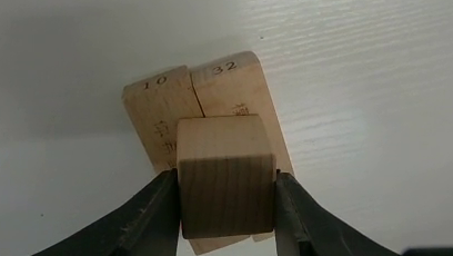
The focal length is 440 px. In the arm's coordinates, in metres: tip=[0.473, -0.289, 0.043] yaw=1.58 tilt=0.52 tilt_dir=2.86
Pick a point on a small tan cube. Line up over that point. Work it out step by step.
Small tan cube: at (224, 154)
Spot straight below the gripper: (225, 178)
Gap right in the picture ≈ -0.002 m
Gap up in the picture ≈ 0.015 m
Picture right, in the arm's axes = (cos(yaw), sin(yaw)) = (cos(1.58), sin(1.58)) = (-0.009, 1.000)
Picture up, in the arm's axes = (-sin(yaw), cos(yaw)) = (-1.000, -0.009)
Move = gap right × picture right + gap up × picture up = -0.002 × (-0.009, 1.000) + 0.015 × (-1.000, -0.009) = (-0.015, -0.002) m
Target = tip + move = (0.473, -0.289) + (-0.015, -0.002) = (0.458, -0.291) m
Distance to move = √((-0.015)² + (-0.002)²) = 0.015 m
Lined up before moving (within 0.02 m)? 0.015 < 0.02, so yes
